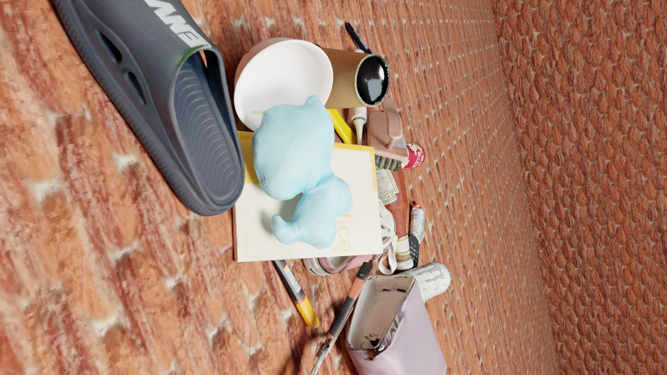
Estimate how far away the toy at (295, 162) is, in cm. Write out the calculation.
Edge pixels: (283, 104), (320, 249)
Real span across the line of sight ≈ 16.6 cm
Apparent span = √((320 − 283)² + (249 − 104)²) = 150 px
Focal length ≈ 480 px
Distance from the camera = focal length × real span ÷ apparent span = 480 × 16.6 ÷ 150 = 53.1 cm
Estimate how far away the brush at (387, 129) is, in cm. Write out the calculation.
Edge pixels: (382, 102), (397, 170)
Real span across the line of sight ≈ 11.3 cm
Apparent span = √((397 − 382)² + (170 − 102)²) = 70 px
Distance from the camera = focal length × real span ÷ apparent span = 480 × 11.3 ÷ 70 = 77.5 cm
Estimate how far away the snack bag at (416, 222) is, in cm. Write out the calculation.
Edge pixels: (420, 205), (418, 242)
Real span across the line of sight ≈ 7.6 cm
Apparent span = √((420 − 418)² + (242 − 205)²) = 37 px
Distance from the camera = focal length × real span ÷ apparent span = 480 × 7.6 ÷ 37 = 98.6 cm
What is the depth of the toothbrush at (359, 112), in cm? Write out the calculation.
Edge pixels: (354, 49), (360, 144)
Real span across the line of sight ≈ 15.4 cm
Apparent span = √((360 − 354)² + (144 − 49)²) = 95 px
Distance from the camera = focal length × real span ÷ apparent span = 480 × 15.4 ÷ 95 = 77.8 cm
